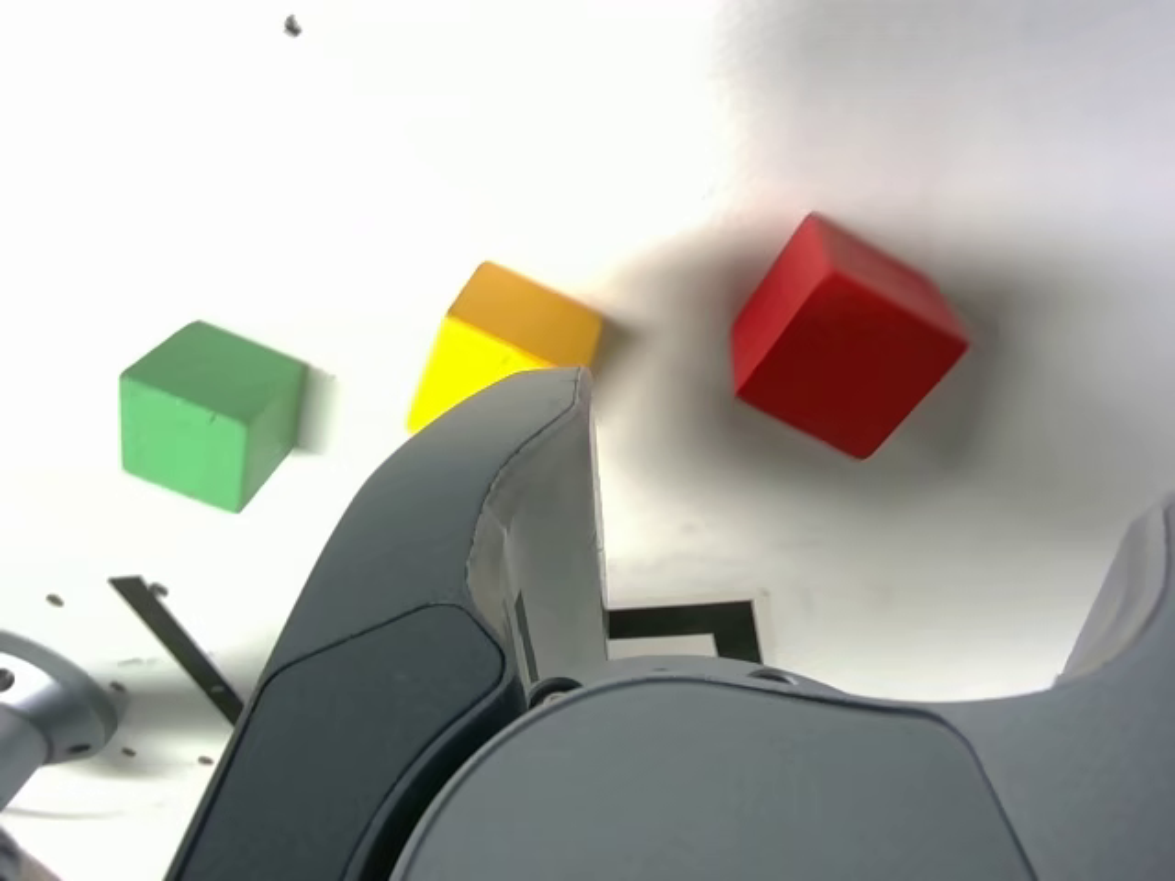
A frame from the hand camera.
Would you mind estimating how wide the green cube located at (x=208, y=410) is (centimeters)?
About 6.0 cm across.
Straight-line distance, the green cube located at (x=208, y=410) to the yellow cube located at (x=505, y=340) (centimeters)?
Estimated: 9.6 cm.
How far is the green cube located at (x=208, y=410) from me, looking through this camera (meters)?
Close to 0.210 m.
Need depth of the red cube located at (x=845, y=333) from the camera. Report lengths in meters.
The red cube located at (x=845, y=333) sits about 0.168 m away.
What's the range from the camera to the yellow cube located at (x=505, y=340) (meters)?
0.184 m from the camera.
